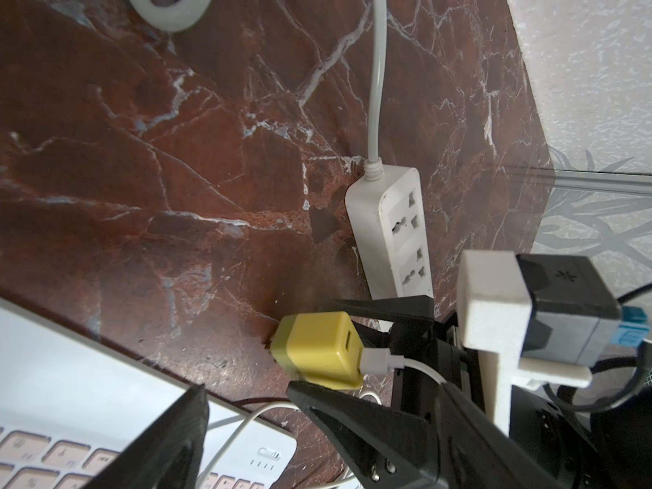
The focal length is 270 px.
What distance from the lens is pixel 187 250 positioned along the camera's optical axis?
13.4 cm

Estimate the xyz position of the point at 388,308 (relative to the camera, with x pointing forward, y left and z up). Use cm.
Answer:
(18.7, -4.2, -4.1)

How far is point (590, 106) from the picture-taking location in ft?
1.509

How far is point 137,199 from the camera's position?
116 mm

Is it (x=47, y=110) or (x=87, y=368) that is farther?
(x=87, y=368)

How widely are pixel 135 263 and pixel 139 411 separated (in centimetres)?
7.1

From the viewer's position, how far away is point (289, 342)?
0.160 m

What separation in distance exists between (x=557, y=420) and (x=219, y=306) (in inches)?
7.92

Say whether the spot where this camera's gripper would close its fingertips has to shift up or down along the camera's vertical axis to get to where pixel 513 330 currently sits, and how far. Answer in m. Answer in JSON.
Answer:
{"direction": "up", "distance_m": 0.019}

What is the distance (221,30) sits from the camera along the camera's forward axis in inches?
4.79

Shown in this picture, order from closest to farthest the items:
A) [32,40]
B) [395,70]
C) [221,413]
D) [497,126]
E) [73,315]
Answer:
[32,40], [73,315], [221,413], [395,70], [497,126]

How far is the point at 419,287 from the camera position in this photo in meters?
0.244

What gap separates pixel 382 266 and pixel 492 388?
0.102 metres

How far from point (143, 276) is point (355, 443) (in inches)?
5.67

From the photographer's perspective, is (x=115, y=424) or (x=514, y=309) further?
(x=115, y=424)

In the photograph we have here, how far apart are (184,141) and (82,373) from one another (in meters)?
0.103

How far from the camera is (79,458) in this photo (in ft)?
0.397

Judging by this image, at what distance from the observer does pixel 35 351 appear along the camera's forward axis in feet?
0.337

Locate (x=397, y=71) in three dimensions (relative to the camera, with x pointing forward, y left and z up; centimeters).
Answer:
(20.4, -5.2, 12.0)

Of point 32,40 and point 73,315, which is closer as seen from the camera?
point 32,40

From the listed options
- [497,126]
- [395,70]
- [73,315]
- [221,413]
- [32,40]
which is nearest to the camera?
[32,40]

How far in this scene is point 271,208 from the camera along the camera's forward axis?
0.160 m

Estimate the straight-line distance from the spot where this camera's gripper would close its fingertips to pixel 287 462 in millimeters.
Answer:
168

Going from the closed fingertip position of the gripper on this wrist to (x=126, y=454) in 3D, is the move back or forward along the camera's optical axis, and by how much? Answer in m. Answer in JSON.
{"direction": "back", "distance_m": 0.030}

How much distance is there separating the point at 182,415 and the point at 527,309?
11.9 cm

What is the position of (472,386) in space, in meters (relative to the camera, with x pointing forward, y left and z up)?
(0.154, -0.081, -0.073)

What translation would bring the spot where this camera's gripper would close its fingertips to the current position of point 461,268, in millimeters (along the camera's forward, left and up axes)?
(27, -61, 40)
